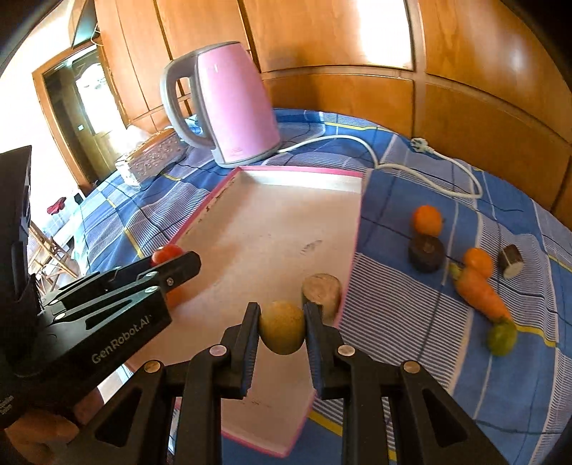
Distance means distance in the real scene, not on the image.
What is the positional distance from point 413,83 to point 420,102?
0.041 metres

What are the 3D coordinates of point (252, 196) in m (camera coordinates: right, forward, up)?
(-0.040, 0.301, 0.075)

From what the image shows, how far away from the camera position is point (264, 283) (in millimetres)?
204

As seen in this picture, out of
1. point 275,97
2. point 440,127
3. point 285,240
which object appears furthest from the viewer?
point 275,97

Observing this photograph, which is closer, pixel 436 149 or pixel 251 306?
pixel 251 306

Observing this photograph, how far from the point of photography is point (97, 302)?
0.251 feet

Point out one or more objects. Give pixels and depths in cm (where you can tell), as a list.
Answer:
- carrot (480, 291)
- lime (503, 335)
- yellow-green fruit (282, 326): 10.1 cm

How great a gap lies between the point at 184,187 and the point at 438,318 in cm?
42.8

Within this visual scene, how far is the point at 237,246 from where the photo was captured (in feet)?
0.791

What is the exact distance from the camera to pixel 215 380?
64 mm

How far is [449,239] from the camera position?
20.1 centimetres

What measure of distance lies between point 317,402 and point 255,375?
0.051 m

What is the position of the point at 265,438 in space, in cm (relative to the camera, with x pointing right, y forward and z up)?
(-1.1, 11.3, -13.4)

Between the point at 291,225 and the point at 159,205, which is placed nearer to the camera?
the point at 291,225

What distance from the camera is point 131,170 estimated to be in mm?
410

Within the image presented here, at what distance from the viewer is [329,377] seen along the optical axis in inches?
2.61

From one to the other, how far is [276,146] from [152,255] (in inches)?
12.67

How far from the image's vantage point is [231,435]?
99 millimetres
